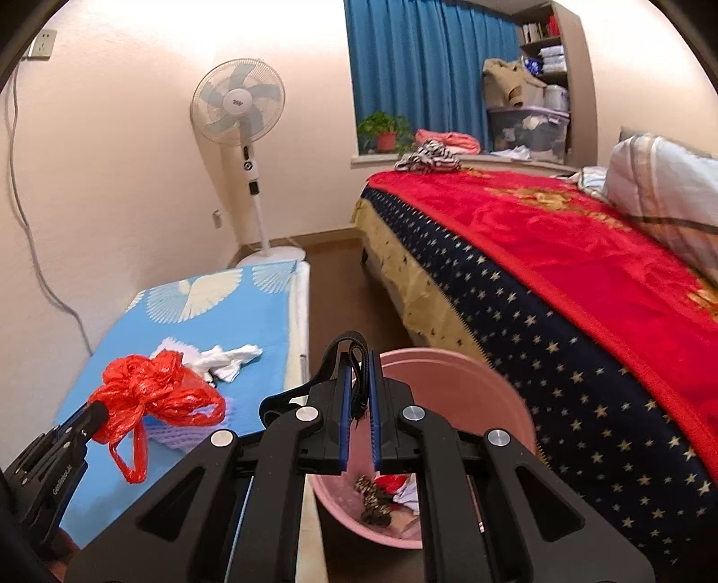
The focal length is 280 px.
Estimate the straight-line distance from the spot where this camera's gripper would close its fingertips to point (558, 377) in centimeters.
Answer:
20.2

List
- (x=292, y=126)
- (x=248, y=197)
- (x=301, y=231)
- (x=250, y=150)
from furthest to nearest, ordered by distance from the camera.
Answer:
(x=301, y=231)
(x=248, y=197)
(x=292, y=126)
(x=250, y=150)

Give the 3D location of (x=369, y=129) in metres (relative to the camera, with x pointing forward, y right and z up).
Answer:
(1.525, 0.070, 1.044)

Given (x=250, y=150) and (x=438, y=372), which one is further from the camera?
(x=250, y=150)

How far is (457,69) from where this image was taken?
65.39 inches

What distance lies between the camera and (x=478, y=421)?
0.323 m

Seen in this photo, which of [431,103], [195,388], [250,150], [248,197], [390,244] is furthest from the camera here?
[431,103]

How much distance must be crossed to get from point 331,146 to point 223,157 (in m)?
0.631

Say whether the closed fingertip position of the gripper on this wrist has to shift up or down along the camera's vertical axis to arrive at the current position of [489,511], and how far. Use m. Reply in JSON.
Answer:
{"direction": "down", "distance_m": 0.017}

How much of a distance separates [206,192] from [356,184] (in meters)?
0.845

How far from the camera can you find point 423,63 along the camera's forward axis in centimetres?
164.5

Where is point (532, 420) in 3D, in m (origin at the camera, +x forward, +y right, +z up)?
(0.236, 0.192, -0.139)

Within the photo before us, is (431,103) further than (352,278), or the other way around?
(431,103)

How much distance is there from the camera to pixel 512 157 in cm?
158.1

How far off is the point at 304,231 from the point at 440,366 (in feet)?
4.642

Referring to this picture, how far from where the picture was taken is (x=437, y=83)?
1.732m

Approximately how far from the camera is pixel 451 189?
0.620 metres

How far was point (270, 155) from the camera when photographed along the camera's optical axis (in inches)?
52.67

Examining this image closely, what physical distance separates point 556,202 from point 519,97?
5.762 feet

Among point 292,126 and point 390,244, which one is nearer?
point 390,244

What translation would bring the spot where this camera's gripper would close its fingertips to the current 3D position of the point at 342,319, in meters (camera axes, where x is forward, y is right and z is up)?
(0.920, -0.063, -0.058)

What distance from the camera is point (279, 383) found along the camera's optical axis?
0.313 metres

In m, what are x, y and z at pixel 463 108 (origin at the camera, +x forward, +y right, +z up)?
(1.867, 0.914, 1.619)

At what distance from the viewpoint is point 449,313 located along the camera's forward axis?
0.417 m

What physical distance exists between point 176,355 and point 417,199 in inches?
22.25

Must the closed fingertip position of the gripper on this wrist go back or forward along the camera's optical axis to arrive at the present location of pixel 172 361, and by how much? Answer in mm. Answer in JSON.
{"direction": "forward", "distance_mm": 60}

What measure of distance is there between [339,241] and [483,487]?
1678 mm
